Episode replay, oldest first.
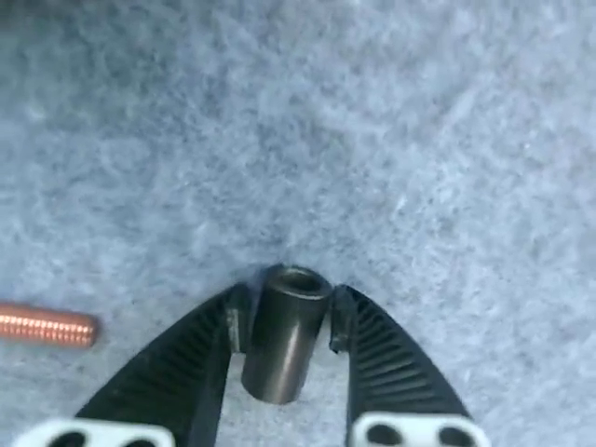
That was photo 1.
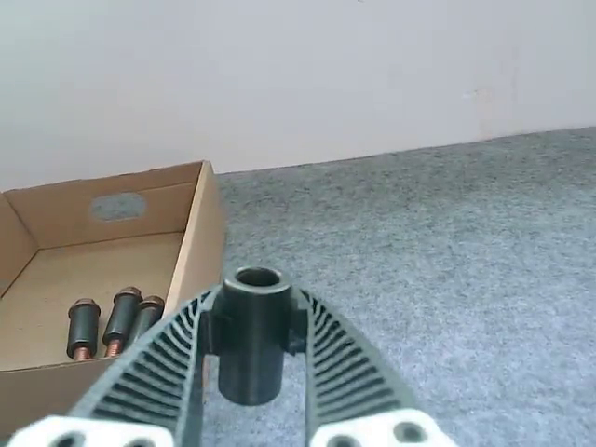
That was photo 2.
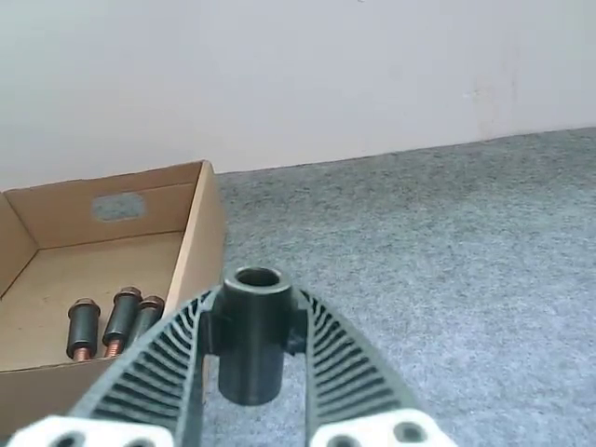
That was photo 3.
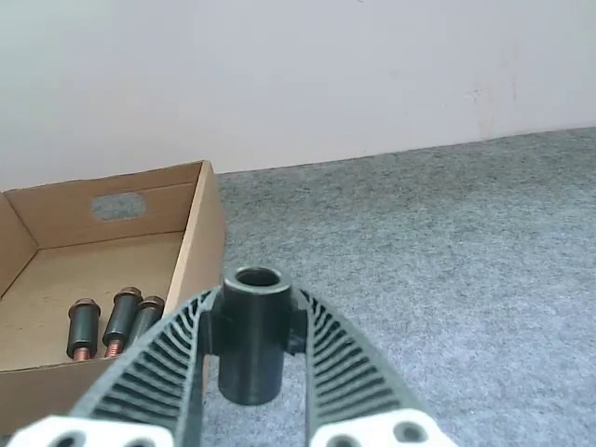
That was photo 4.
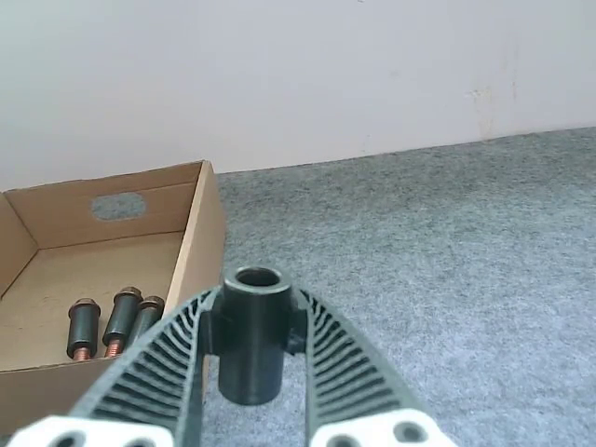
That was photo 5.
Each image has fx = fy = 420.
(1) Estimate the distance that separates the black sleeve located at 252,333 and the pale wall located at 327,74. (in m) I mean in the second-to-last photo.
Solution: 0.346
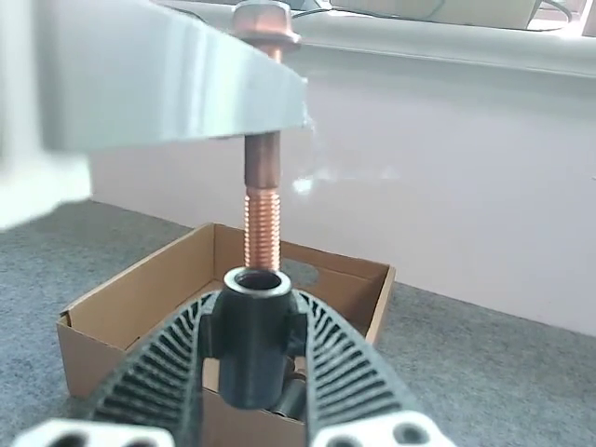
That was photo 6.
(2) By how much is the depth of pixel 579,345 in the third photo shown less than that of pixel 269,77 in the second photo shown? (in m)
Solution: 0.173
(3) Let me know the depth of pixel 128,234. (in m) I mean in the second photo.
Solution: 0.392
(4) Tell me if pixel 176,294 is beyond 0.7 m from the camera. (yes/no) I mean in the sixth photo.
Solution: No.
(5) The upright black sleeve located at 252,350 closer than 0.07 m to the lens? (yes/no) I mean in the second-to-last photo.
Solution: No.
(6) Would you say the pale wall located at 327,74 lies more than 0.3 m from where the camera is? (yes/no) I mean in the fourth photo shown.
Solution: Yes.
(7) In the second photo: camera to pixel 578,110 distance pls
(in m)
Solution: 0.437
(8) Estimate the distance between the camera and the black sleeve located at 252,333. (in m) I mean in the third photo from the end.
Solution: 0.120
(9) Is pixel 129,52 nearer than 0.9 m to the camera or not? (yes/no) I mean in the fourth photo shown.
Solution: Yes.
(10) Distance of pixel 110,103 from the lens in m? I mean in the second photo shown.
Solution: 0.428
